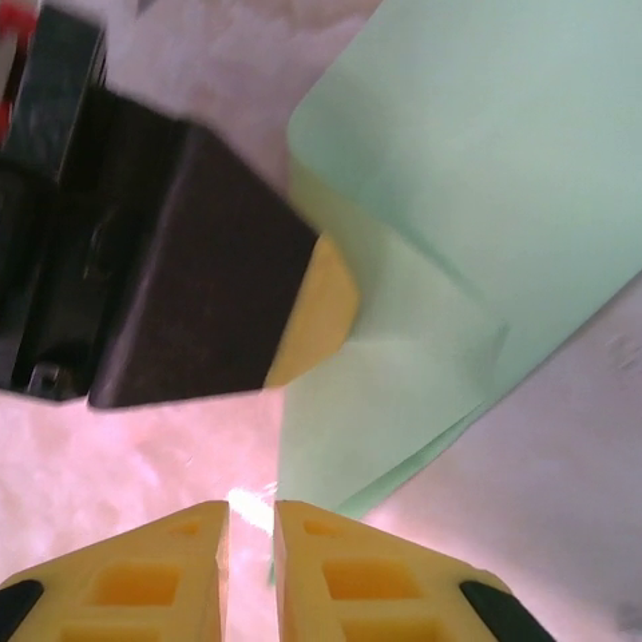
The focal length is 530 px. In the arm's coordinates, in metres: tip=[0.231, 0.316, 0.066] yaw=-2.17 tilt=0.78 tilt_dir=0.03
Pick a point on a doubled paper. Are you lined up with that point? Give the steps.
Doubled paper: at (464, 174)
Spot straight below the gripper: (358, 484)
Error right in the image ≈ 0.032 m
Error up in the image ≈ 0.079 m
Image right, in the arm's axes = (cos(yaw), sin(yaw)) = (cos(-2.17), sin(-2.17)) = (-0.564, -0.826)
Image up, in the arm's axes = (-sin(yaw), cos(yaw)) = (0.826, -0.564)
Move = error right * image right + error up * image up = 0.032 * (-0.564, -0.826) + 0.079 * (0.826, -0.564) = (0.047, -0.071) m
New position = tip + move = (0.231, 0.316) + (0.047, -0.071) = (0.278, 0.245) m
Length of the move = sqrt(0.047^2 + (-0.071)^2) = 0.085 m
Lined up (within 0.02 m)? 0.085 >= 0.02, so no
